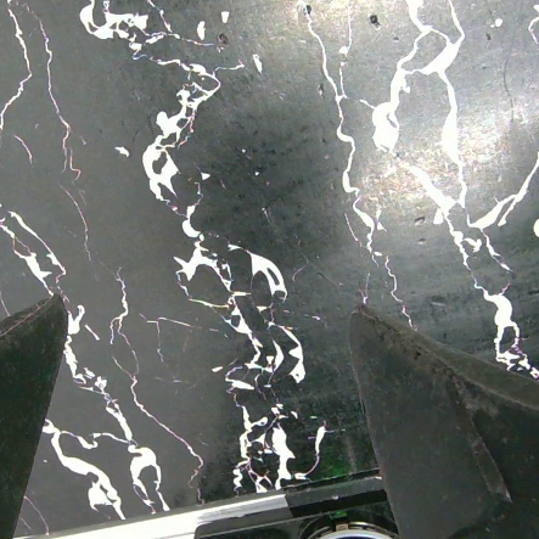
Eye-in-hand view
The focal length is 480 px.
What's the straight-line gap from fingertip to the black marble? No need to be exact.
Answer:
Close to 101 millimeters.
